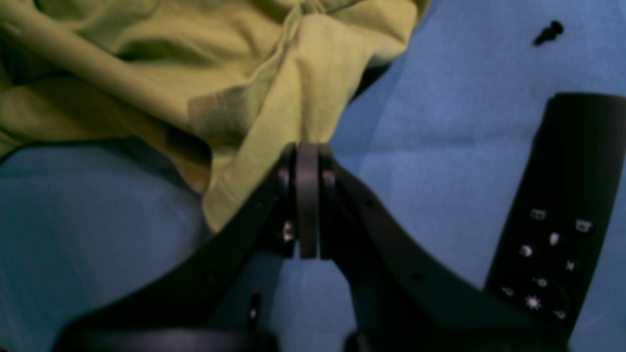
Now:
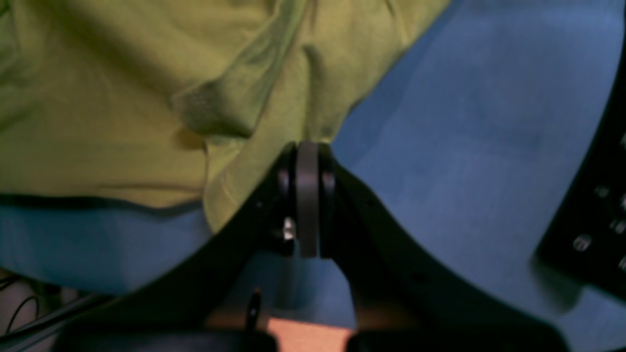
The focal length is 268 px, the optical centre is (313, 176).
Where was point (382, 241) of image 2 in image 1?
on the gripper
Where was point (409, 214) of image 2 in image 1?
hidden
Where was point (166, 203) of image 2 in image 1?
hidden
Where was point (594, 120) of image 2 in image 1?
[499, 233]
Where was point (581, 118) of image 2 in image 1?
[490, 232]
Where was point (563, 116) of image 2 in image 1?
[477, 229]
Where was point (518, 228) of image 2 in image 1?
hidden
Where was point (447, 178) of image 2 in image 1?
hidden
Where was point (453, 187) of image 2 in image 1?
hidden
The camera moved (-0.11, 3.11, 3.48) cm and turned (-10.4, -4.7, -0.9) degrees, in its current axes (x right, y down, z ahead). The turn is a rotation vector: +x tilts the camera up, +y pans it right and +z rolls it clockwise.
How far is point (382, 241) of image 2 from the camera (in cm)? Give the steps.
Same point in image 1: it moves with the camera, so can't triangulate
Estimated depth ≈ 6.6 cm
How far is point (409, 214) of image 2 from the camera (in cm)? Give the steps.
Same point in image 1: hidden, so can't triangulate
Estimated depth ≈ 13.6 cm
